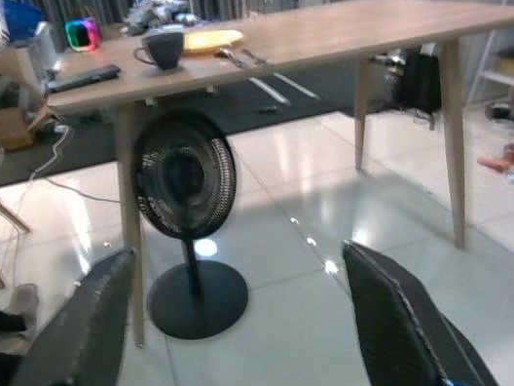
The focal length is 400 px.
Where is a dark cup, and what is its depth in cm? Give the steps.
Pixel: (164, 49)
Edges: (158, 32), (158, 66)
Size in the image = 66 - 32 = 34 px
True size ~ 6.7 cm
Distance = focal length * true size / size in the image = 400 * 6.7 / 34 = 78.8 cm
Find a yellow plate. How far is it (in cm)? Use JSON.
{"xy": [213, 40], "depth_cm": 97.4}
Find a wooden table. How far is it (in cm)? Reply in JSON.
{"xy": [302, 43], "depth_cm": 92.8}
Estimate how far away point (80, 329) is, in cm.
7.4
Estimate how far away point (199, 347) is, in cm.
111.5
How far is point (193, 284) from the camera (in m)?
1.21
